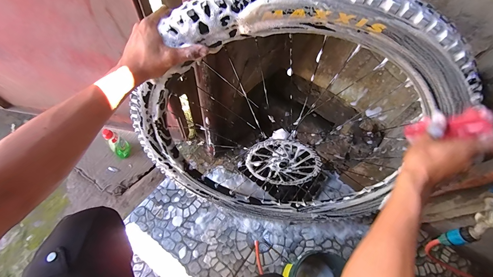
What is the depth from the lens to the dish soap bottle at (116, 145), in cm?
87.9
